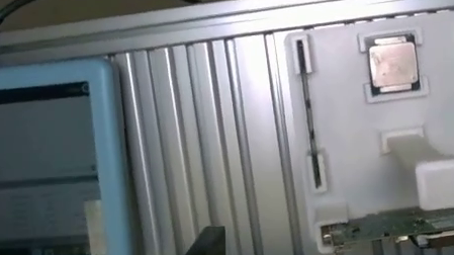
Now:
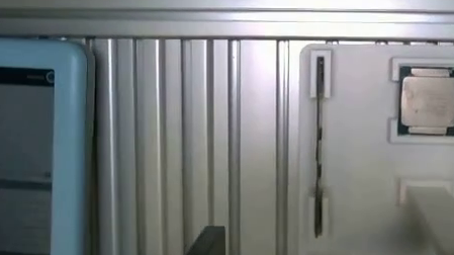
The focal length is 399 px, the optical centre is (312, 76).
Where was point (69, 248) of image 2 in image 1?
[118, 224]
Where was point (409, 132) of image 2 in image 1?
[381, 92]
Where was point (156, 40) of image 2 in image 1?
[165, 49]
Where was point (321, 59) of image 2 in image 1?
[299, 42]
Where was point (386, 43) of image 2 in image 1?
[353, 23]
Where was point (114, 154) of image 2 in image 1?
[143, 147]
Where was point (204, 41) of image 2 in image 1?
[204, 44]
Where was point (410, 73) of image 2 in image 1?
[374, 43]
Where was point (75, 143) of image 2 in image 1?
[112, 137]
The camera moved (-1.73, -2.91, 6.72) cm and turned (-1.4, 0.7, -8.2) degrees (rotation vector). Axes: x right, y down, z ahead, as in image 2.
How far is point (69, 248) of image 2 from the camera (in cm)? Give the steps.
In image 1: (118, 224)
Lens distortion: small
Without the rotation = (118, 224) rotated by (1.4, -0.7, 8.2) degrees = (95, 185)
Parallax in y = 185 - 248 = -63 px
Pixels from centre = 185 - 76 = 109 px
Depth = (focal length * move down - pixels from centre * move ahead) / parallax = (399 * (-2.91) - 109 * 6.72) / (-63) = (-1161.09 - 732.48) / (-63) = -1893.57 / (-63) = 30.1 cm
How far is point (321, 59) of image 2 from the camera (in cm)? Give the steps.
In image 1: (299, 42)
Lens distortion: small
Without the rotation = (299, 42) rotated by (1.4, -0.7, 8.2) degrees = (300, 30)
Parallax in y = 30 - 59 = -29 px
Pixels from centre = 30 - 76 = -46 px
Depth = (focal length * move down - pixels from centre * move ahead) / parallax = (399 * (-2.91) - (-46) * 6.72) / (-29) = (-1161.09 - (-309.12)) / (-29) = -851.97 / (-29) = 29.4 cm
